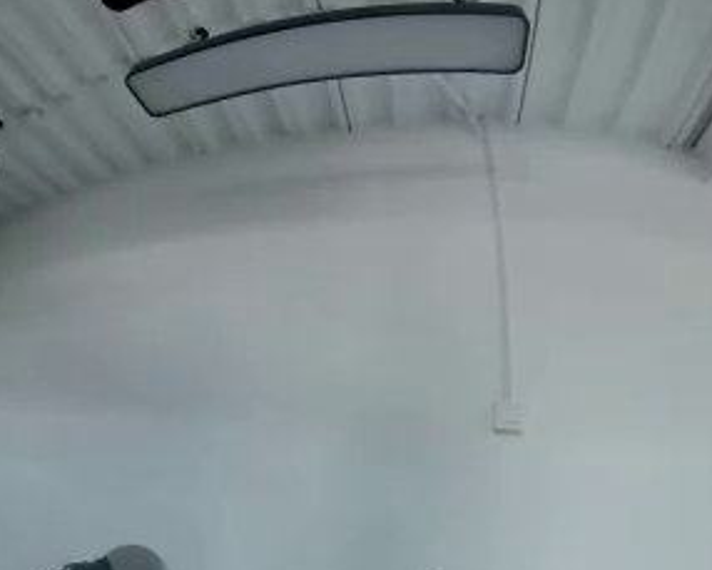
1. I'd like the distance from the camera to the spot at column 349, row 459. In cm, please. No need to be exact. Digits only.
102
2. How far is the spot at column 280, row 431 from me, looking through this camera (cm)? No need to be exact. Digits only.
109
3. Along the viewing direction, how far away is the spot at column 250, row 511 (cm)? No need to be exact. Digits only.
98
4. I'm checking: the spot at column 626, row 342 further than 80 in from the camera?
No
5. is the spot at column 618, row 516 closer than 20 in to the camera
No
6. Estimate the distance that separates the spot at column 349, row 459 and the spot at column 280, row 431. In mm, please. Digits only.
243
